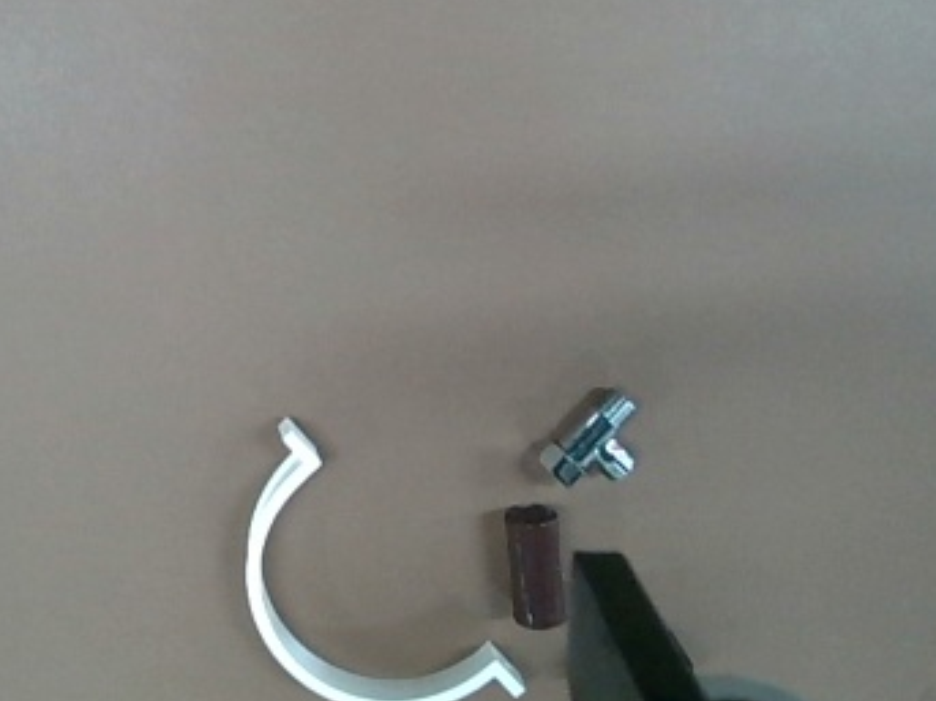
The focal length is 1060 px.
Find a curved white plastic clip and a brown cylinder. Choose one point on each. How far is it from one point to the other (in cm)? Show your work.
Curved white plastic clip: at (345, 688), depth: about 58.2 cm
Brown cylinder: at (530, 525), depth: about 57.3 cm
Gap across the image: about 13.7 cm
Depth gap = 58.2 - 57.3 = 0.9 cm
Total distance = sqrt(gap across the image^2 + depth gap^2) = sqrt(13.7^2 + 0.9^2) = 13.7 cm
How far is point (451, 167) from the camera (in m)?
0.580
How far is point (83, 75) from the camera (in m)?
0.568
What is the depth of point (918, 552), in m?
0.608
